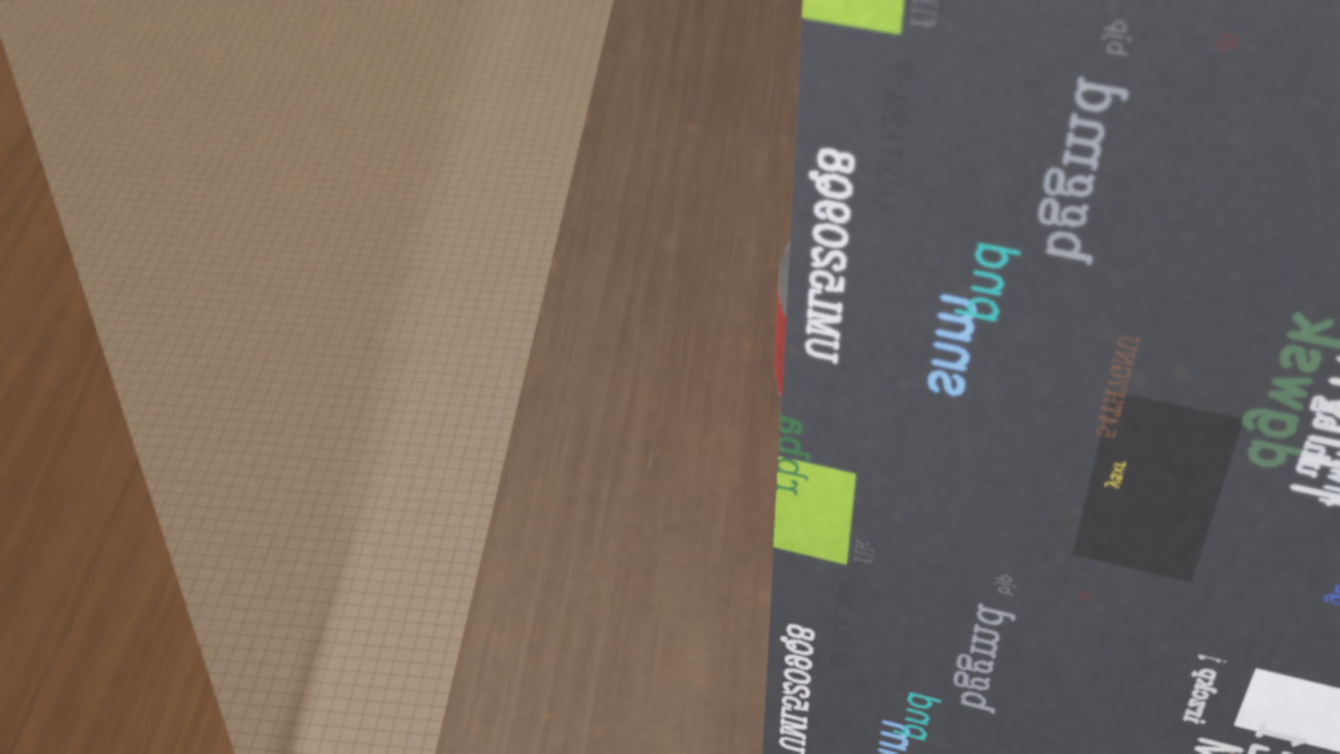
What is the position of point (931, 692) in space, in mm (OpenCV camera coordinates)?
(37, 44, 243)

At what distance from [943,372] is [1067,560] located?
0.108 ft

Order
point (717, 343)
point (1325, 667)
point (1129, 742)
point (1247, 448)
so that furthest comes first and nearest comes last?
point (717, 343) → point (1129, 742) → point (1325, 667) → point (1247, 448)

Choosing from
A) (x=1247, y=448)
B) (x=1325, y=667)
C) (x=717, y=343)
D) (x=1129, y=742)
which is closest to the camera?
(x=1247, y=448)

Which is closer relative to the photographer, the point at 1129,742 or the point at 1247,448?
the point at 1247,448

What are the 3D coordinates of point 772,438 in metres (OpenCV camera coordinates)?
(0.024, 0.015, 0.409)

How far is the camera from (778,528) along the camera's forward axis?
0.229 metres

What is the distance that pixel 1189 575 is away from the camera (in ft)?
0.693

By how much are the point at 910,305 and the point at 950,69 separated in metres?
0.032

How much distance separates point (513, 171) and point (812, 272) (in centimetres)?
144.7

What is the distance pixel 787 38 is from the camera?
52.8 centimetres

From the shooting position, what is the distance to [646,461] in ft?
1.326

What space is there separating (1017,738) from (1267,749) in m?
0.034

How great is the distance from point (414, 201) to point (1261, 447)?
144.2 centimetres

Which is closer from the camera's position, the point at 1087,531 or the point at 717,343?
the point at 1087,531

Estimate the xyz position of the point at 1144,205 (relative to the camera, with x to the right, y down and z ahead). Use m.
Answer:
(0.048, -0.018, 0.177)

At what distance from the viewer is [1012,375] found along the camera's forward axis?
19.8 centimetres

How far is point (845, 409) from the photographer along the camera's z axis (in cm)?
21.0

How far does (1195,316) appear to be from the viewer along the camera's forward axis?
7.25 inches

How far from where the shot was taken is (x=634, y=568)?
0.381 metres

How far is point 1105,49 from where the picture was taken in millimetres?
166

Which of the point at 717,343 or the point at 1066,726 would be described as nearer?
the point at 1066,726
